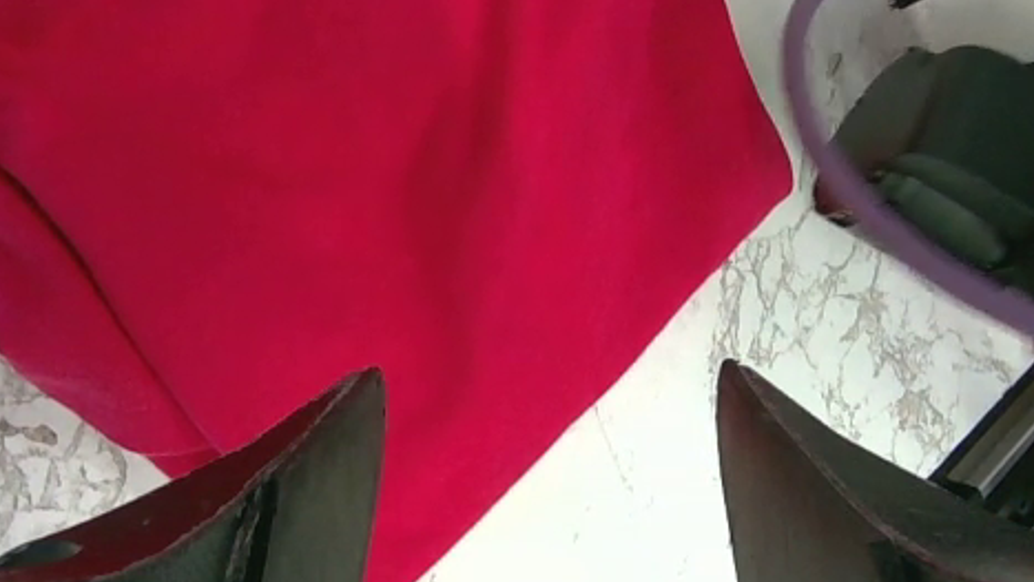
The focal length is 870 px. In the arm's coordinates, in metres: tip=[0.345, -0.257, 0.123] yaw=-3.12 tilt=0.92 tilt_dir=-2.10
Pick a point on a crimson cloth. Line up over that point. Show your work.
Crimson cloth: pixel (271, 69)
Where the gripper would land: (361, 317)
Gap right in the picture ≈ -0.020 m
Gap up in the picture ≈ 0.059 m
Picture right, in the arm's axes = (cos(yaw), sin(yaw)) = (cos(-3.12), sin(-3.12)) = (-1.000, -0.022)
Picture up, in the arm's axes = (-sin(yaw), cos(yaw)) = (0.022, -1.000)
Move = gap right × picture right + gap up × picture up = -0.020 × (-1.000, -0.022) + 0.059 × (0.022, -1.000) = (0.021, -0.059) m
Target = tip + move = (0.345, -0.257) + (0.021, -0.059) = (0.366, -0.316) m
Distance to move = √(0.021² + (-0.059)²) = 0.063 m
Already lined up (within 0.02 m)? 0.063 ≥ 0.02, so no
